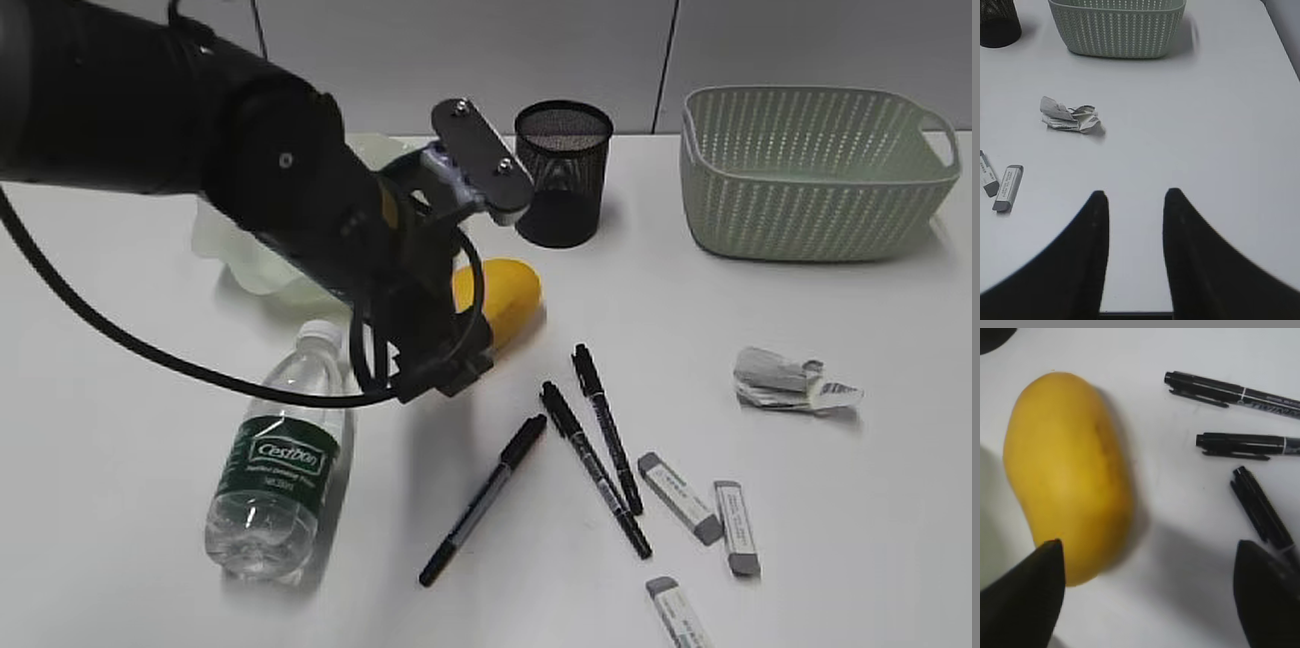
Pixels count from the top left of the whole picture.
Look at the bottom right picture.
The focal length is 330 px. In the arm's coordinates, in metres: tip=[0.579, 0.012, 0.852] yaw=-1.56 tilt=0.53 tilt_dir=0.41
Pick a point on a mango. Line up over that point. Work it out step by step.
Mango: at (1067, 468)
Going straight down, the gripper lands at: (1174, 550)
Gap right in the picture: about -0.047 m
Gap up in the picture: about 0.045 m
Picture right, in the arm's axes = (cos(yaw), sin(yaw)) = (cos(-1.56), sin(-1.56)) = (0.011, -1.000)
Picture up, in the arm's axes = (-sin(yaw), cos(yaw)) = (1.000, 0.011)
Move = gap right * picture right + gap up * picture up = -0.047 * (0.011, -1.000) + 0.045 * (1.000, 0.011) = (0.044, 0.047) m
Goal = tip + move = (0.579, 0.012) + (0.044, 0.047) = (0.623, 0.059) m
Distance to move = sqrt(0.044^2 + 0.047^2) = 0.064 m
Lined up to begin with (within 0.02 m)? 0.064 >= 0.02, so no
